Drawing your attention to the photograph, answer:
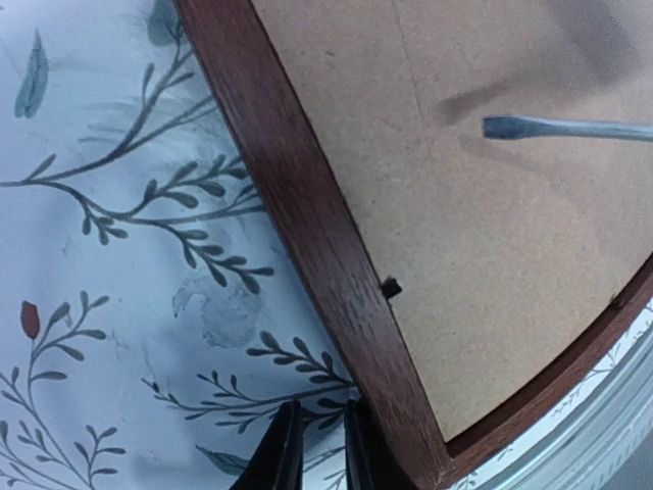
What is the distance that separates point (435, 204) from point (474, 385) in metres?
0.06

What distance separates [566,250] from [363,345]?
8.1cm

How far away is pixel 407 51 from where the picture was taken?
0.261 feet

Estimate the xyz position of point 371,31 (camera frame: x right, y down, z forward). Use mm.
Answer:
(12, -53, 77)

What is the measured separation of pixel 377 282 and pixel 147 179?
2.42 inches

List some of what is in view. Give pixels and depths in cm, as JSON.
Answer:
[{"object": "small dark notch", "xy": [391, 289], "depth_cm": 8.6}]

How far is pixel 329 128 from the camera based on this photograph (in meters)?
0.08

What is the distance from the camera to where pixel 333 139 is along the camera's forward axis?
3.09 inches

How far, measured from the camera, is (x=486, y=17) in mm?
84

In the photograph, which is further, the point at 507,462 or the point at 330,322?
the point at 507,462

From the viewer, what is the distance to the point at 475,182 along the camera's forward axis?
8.9cm

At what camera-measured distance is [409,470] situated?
90 mm

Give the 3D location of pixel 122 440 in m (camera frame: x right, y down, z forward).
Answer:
(-0.062, 0.062, 0.084)

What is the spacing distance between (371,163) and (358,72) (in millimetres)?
23

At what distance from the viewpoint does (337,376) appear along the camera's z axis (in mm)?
96

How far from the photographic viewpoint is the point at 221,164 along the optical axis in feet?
0.27

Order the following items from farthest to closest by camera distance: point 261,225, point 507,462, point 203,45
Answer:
point 507,462, point 261,225, point 203,45

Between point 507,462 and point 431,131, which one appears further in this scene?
point 507,462
